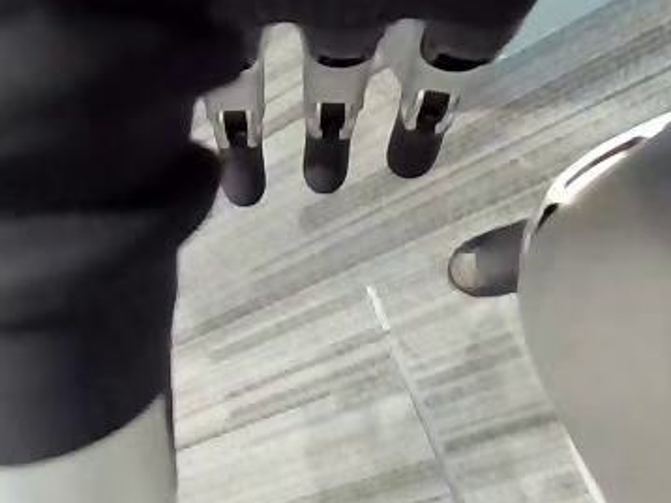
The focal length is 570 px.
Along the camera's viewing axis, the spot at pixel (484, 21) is 83 millimeters out.
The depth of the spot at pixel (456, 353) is 611 millimeters.
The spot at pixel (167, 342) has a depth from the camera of 70 millimeters.
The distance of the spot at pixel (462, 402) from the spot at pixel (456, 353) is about 51 millimeters.
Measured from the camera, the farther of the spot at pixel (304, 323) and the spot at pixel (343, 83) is the spot at pixel (304, 323).
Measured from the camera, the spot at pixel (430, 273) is 618 millimeters away.
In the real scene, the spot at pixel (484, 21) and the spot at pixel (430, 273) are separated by 543 millimeters, point to point.
